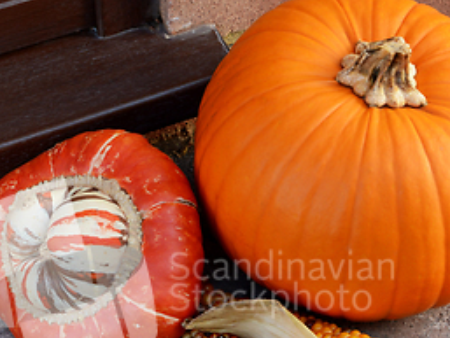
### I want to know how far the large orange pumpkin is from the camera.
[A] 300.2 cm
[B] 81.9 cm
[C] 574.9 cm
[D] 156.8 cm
B

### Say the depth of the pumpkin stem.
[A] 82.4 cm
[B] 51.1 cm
A

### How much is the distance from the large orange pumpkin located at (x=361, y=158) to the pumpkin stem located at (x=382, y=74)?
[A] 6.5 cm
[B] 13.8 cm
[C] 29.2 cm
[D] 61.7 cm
A

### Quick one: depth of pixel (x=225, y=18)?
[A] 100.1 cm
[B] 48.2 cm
A

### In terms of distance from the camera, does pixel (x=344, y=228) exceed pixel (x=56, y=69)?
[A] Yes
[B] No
B

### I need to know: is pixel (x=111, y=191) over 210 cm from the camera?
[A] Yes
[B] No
B

